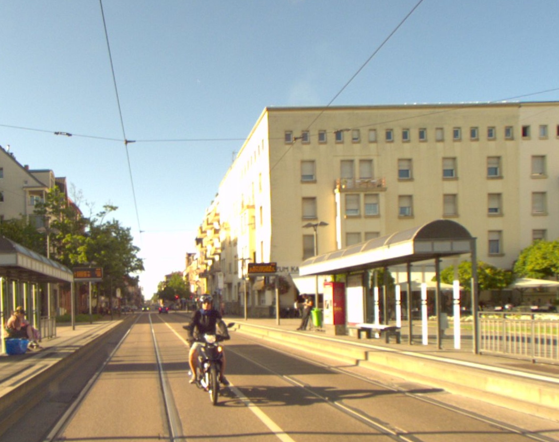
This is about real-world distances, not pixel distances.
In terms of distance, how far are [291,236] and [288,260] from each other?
7.11 feet

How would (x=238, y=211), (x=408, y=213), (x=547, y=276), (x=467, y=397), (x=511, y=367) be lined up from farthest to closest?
1. (x=238, y=211)
2. (x=408, y=213)
3. (x=547, y=276)
4. (x=511, y=367)
5. (x=467, y=397)

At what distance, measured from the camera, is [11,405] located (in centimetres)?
590

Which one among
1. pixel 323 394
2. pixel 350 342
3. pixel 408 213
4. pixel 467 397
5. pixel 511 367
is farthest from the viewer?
pixel 408 213

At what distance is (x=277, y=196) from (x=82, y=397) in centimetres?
3699

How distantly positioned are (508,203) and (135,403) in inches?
1865

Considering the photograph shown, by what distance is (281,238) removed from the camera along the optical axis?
43697 mm

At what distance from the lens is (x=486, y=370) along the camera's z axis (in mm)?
9800

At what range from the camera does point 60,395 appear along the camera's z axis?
7728 mm

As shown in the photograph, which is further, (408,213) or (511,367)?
(408,213)

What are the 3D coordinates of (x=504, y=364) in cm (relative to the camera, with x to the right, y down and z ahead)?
(450, 306, 1115)

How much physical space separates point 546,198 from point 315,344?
138 ft

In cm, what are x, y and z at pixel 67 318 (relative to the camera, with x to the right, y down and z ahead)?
(-1859, 821, 3834)

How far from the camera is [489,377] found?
890 centimetres

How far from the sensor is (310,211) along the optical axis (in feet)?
148

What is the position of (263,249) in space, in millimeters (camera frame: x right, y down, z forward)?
(-1838, 2770, 47072)

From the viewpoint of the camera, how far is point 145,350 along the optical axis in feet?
51.9

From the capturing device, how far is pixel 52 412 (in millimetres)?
6485

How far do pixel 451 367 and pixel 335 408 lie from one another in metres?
3.53

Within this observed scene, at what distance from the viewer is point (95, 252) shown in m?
39.9

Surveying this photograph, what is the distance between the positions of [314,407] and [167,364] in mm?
5991

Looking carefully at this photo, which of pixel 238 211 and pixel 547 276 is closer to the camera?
pixel 547 276

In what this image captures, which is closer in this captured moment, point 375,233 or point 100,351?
point 100,351
